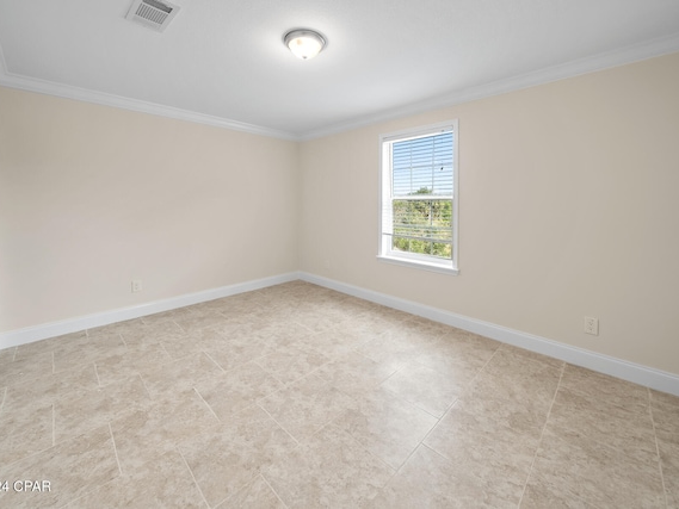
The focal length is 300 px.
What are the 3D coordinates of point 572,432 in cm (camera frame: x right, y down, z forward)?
(138, 105, 176)

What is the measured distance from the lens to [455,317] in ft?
10.8

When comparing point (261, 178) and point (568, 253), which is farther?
point (261, 178)

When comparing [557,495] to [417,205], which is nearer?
[557,495]

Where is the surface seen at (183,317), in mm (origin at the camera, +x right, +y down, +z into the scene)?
(-1853, 756, 3675)

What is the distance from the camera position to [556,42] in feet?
7.01

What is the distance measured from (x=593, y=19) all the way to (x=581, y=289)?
1.91 metres

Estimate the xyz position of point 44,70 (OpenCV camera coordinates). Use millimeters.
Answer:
(-2554, -1593, 2718)

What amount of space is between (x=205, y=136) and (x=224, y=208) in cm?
96

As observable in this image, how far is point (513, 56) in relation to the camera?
7.71 feet

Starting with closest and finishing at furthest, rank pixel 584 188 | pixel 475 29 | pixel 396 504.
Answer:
pixel 396 504 < pixel 475 29 < pixel 584 188

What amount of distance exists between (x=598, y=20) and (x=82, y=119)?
14.7ft

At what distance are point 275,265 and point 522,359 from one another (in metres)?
3.73

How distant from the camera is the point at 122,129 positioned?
344 cm

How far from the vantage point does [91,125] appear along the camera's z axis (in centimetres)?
325

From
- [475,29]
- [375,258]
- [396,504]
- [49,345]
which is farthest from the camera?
[375,258]

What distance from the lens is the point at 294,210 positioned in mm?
5277

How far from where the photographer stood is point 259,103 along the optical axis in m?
3.53

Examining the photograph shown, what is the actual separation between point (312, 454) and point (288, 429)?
25cm

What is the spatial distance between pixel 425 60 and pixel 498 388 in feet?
8.57

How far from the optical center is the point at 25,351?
112 inches

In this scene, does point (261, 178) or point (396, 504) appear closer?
point (396, 504)

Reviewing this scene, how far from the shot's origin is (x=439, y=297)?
3452 millimetres
